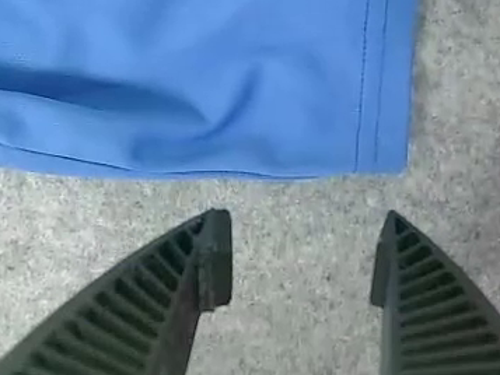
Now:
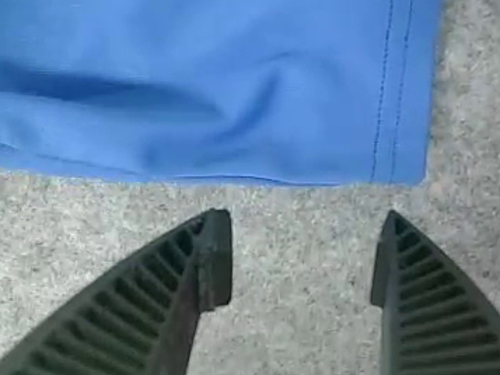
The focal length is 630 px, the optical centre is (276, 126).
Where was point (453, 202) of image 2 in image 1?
[426, 197]
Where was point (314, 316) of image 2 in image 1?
[290, 313]
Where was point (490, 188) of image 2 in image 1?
[463, 183]
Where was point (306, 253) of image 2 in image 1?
[281, 250]
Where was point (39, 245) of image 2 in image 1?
[15, 243]
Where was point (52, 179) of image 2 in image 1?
[28, 177]
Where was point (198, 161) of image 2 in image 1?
[172, 157]
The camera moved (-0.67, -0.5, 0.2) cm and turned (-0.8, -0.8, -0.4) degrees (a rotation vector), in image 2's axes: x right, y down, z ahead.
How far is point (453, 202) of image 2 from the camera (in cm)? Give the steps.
Same point in image 1: (426, 197)
Lens distortion: small
With the camera's turn undone = (426, 197) rotated by (0.8, 0.8, 0.4) degrees = (435, 189)
Disparity in x = 435 − 453 = -18 px
Pixels from centre = 435 − 276 = 159 px
Depth = (focal length × move right − pixels from centre × move ahead) / disparity = (630 × (-0.67) − 159 × 0.2) / (-18) = (-422.1 − 31.8) / (-18) = -453.9 / (-18) = 25.2 cm
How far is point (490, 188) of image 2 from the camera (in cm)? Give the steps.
Same point in image 1: (463, 183)
Lens distortion: small
With the camera's turn undone = (463, 183) rotated by (0.8, 0.8, 0.4) degrees = (472, 176)
Disparity in x = 472 − 490 = -18 px
Pixels from centre = 472 − 276 = 196 px
Depth = (focal length × move right − pixels from centre × move ahead) / disparity = (630 × (-0.67) − 196 × 0.2) / (-18) = (-422.1 − 39.2) / (-18) = -461.3 / (-18) = 25.6 cm
